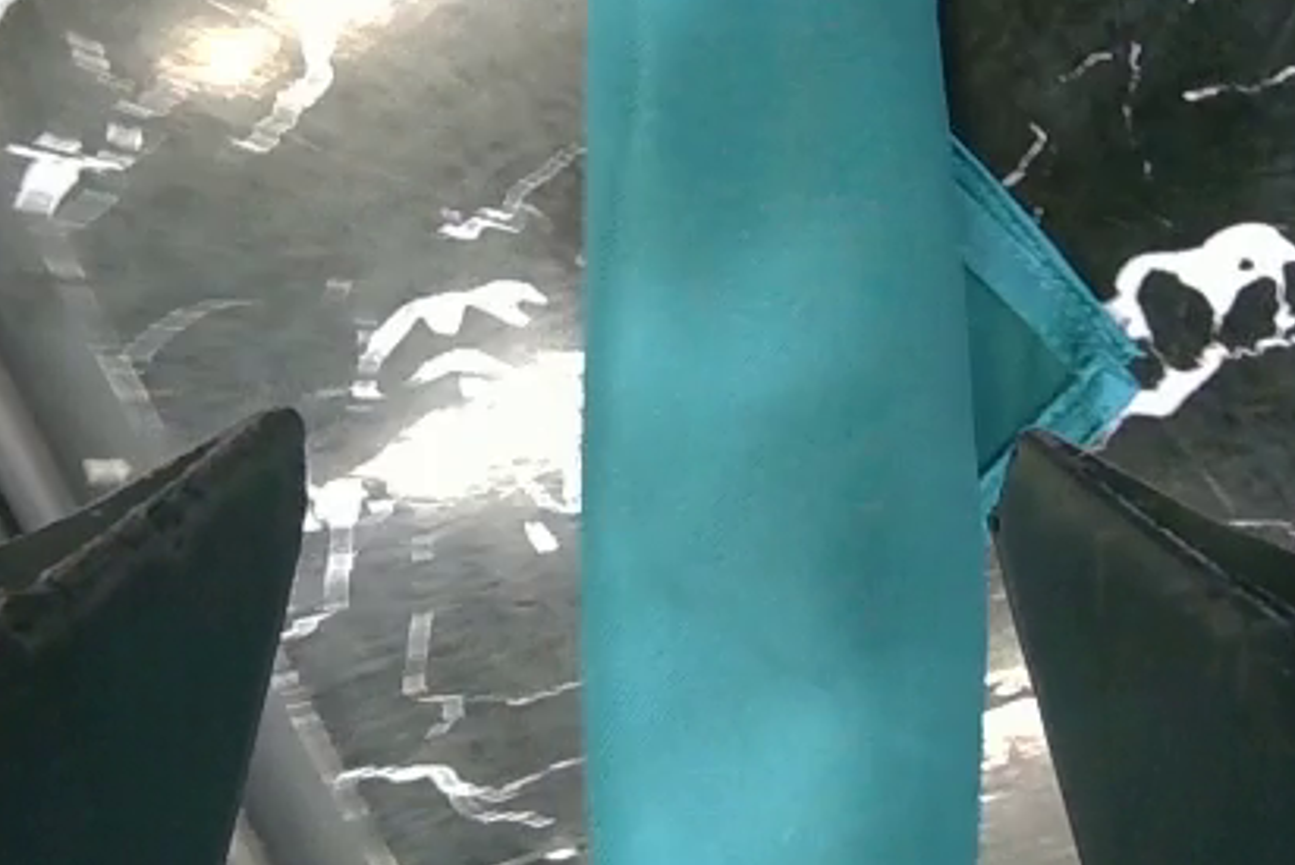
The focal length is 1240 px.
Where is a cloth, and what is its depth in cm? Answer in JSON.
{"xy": [796, 429], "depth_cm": 17.6}
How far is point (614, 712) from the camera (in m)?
0.192
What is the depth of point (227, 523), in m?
0.124
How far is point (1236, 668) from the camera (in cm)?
8.8
